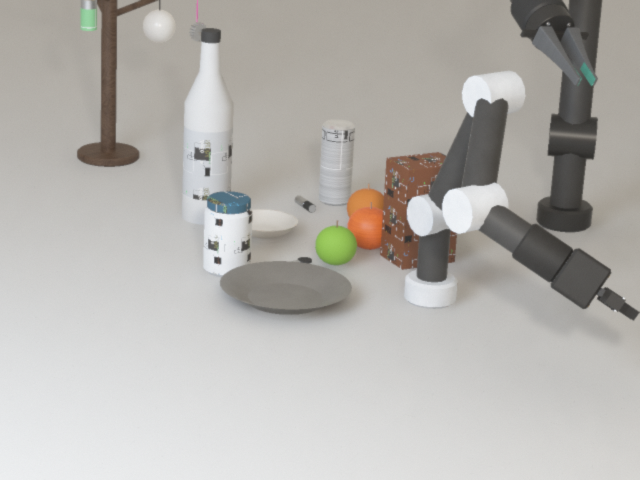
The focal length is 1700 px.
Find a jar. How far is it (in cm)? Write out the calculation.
Position in the image: (227, 232)
Edges: (226, 271), (229, 191)
Apparent size = sqrt((229 - 226)^2 + (271 - 191)^2) = 80 px
Physical size ≈ 11.5 cm
Distance = focal length * physical size / apparent size = 1700 * 11.5 / 80 = 244.4 cm
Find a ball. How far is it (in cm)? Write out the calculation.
Position in the image: (159, 26)
Edges: (148, 14), (170, 37)
Apparent size = sqrt((170 - 148)^2 + (37 - 14)^2) = 32 px
Physical size ≈ 5.5 cm
Distance = focal length * physical size / apparent size = 1700 * 5.5 / 32 = 292.2 cm
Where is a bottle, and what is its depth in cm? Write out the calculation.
Position in the image: (206, 132)
Edges: (184, 125), (232, 127)
Apparent size = sqrt((232 - 184)^2 + (127 - 125)^2) = 48 px
Physical size ≈ 7.4 cm
Distance = focal length * physical size / apparent size = 1700 * 7.4 / 48 = 262.1 cm
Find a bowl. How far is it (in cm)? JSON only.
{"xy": [271, 223], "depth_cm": 266.7}
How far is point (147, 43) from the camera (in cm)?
378.4
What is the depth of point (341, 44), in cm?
386.7
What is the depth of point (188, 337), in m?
2.24
